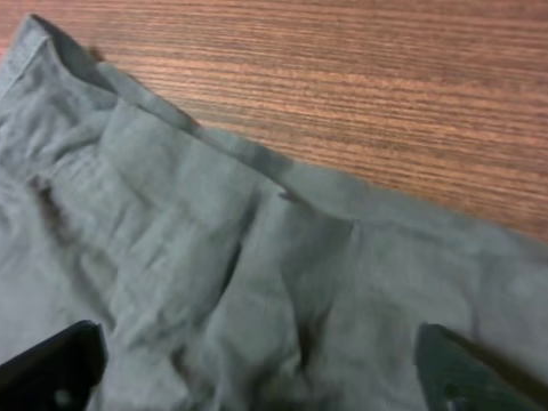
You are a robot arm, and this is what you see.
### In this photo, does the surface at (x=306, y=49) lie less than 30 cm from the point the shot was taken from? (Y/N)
Y

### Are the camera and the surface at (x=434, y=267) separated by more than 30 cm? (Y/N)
N

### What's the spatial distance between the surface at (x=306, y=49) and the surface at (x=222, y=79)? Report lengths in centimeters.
Around 3.7 cm.

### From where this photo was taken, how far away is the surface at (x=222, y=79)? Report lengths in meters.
About 0.155 m from the camera.

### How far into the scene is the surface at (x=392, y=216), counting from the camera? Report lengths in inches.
Approximately 5.0 in.

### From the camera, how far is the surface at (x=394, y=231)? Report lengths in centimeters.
Roughly 12.5 cm.

